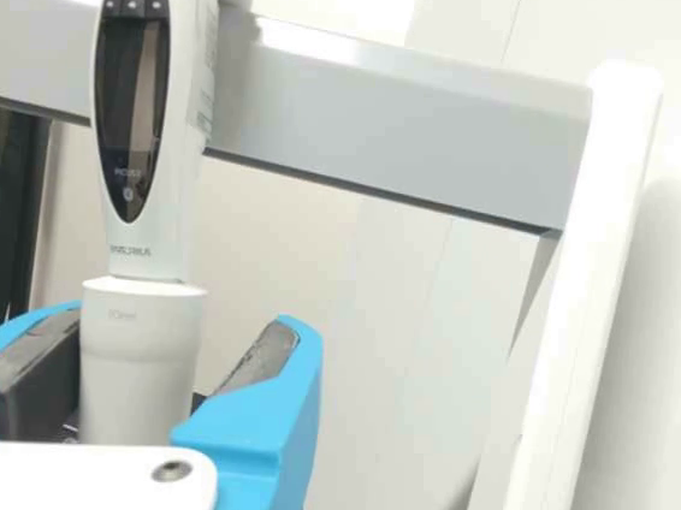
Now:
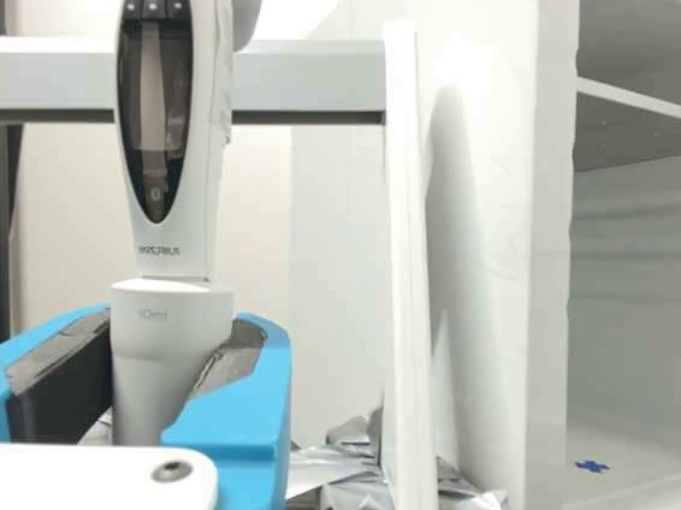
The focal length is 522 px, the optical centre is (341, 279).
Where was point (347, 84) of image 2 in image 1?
[504, 165]
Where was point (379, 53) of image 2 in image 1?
[579, 119]
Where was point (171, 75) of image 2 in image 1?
moved
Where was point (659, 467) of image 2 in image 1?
out of view
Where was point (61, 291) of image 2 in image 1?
[98, 198]
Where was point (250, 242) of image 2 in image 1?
[308, 190]
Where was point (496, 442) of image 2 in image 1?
out of view
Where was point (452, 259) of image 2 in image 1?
[592, 469]
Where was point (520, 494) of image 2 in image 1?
out of view
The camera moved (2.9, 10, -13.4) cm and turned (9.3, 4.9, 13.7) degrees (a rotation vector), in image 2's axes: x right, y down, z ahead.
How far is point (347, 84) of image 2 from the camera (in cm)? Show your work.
Match in image 1: (504, 165)
Lens distortion: small
With the camera's turn undone = (504, 165) rotated by (-9.3, -4.9, -13.7) degrees = (433, 224)
Disparity in y = 224 - 84 = 140 px
Pixels from centre = 224 - 279 = -55 px
Depth = (focal length · move down - pixels from centre · move ahead) / disparity = (522 · 10 - (-55) · (-13.4)) / 140 = (5220 - 737) / 140 = 4483 / 140 = 32.0 cm
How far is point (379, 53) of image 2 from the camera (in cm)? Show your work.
Match in image 1: (579, 119)
Lens distortion: small
With the camera's turn undone = (579, 119) rotated by (-9.3, -4.9, -13.7) degrees = (487, 168)
Disparity in y = 168 - 53 = 115 px
Pixels from centre = 168 - 279 = -111 px
Depth = (focal length · move down - pixels from centre · move ahead) / disparity = (522 · 10 - (-111) · (-13.4)) / 115 = (5220 - 1487.4) / 115 = 3732.6 / 115 = 32.5 cm
